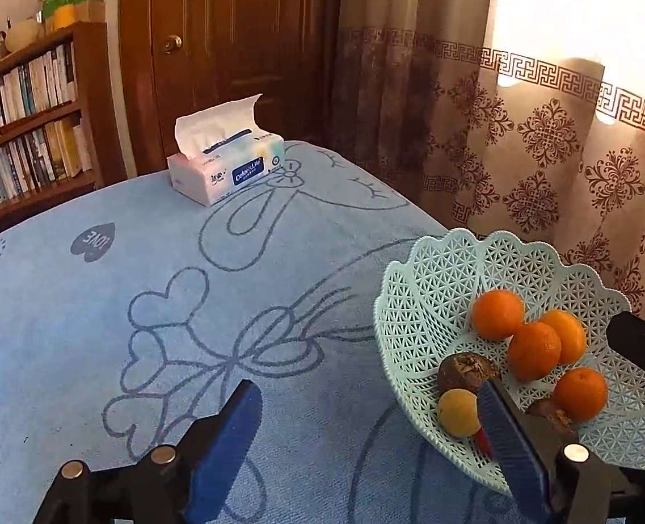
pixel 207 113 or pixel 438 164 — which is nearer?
pixel 207 113

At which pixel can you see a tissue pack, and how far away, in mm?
[226,166], 386 mm

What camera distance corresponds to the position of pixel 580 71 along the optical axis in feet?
1.459

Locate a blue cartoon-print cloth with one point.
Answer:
(89, 371)

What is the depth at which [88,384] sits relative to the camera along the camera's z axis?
206 mm

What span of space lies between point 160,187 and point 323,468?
40.7 centimetres

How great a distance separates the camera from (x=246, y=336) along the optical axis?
0.244 metres

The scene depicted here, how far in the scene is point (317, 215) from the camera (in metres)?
0.365

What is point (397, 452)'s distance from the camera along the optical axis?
175 mm

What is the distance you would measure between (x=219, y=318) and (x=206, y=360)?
40 millimetres

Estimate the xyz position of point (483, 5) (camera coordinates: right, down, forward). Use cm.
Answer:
(36.7, -65.5, 62.9)

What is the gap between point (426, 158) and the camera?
949mm

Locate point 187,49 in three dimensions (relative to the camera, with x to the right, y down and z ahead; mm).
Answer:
(-511, -767, 1028)

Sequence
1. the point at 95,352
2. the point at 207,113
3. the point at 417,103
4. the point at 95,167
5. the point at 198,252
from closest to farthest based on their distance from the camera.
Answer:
the point at 95,352 → the point at 198,252 → the point at 207,113 → the point at 417,103 → the point at 95,167

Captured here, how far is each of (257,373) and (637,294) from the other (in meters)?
0.539

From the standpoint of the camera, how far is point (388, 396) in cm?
20.5

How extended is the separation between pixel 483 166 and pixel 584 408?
59.6 centimetres

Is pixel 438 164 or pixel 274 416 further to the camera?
pixel 438 164

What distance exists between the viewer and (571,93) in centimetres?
48.3
